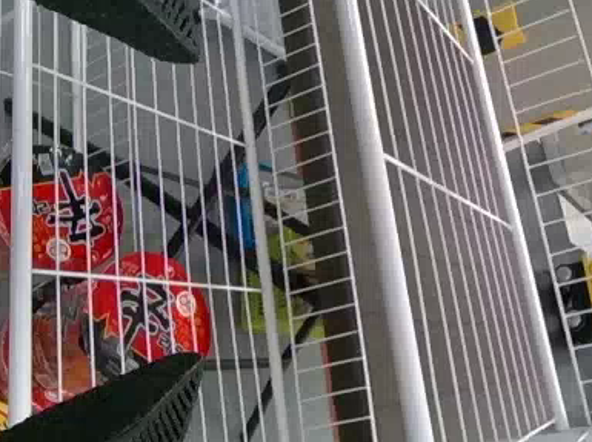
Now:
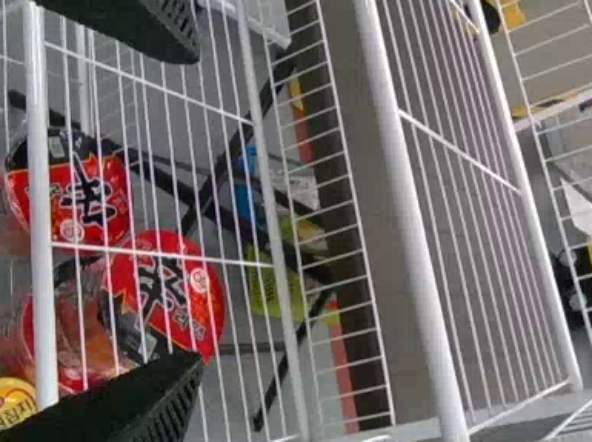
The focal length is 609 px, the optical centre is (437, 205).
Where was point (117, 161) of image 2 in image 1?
[107, 179]
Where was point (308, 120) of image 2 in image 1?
[301, 143]
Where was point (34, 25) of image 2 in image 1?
[24, 41]
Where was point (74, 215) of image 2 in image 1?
[57, 234]
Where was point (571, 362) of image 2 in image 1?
[556, 401]
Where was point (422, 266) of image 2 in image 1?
[402, 316]
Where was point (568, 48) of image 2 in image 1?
[567, 68]
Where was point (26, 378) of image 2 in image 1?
[5, 399]
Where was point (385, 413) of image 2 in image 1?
out of view
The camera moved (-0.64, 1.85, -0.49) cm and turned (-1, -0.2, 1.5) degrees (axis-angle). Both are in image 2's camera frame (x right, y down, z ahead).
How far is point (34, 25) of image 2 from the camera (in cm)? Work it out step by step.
In image 1: (24, 41)
Lens distortion: too large to triangulate
Depth by eye ≈ 45.7 cm
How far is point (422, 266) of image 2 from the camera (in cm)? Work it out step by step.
In image 1: (402, 316)
Lens distortion: small
Corrected for the turn = (402, 316) rotated by (1, 0.2, -1.5) degrees = (407, 306)
Disparity in y = 306 - 266 = 40 px
Pixels from centre = 306 - 205 = 101 px
Depth = (focal length * move down - pixels from centre * move ahead) / disparity = (609 * 1.85 - 101 * (-0.49)) / 40 = (1126.65 - (-49.49)) / 40 = 1176.14 / 40 = 29.4 cm
